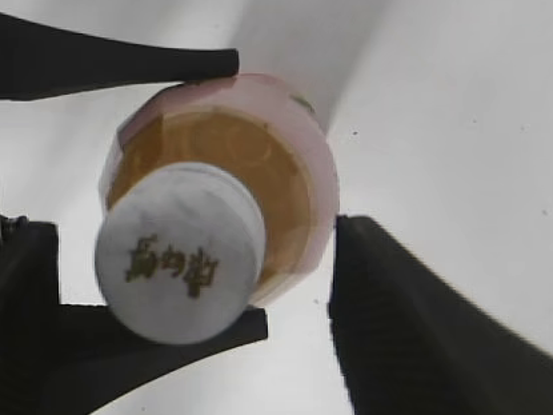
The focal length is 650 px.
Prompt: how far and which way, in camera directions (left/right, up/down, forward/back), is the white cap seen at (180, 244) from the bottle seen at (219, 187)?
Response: left: 0.7 cm, then down: 1.0 cm, then back: 0.4 cm

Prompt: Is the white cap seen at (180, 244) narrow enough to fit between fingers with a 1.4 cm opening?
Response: no

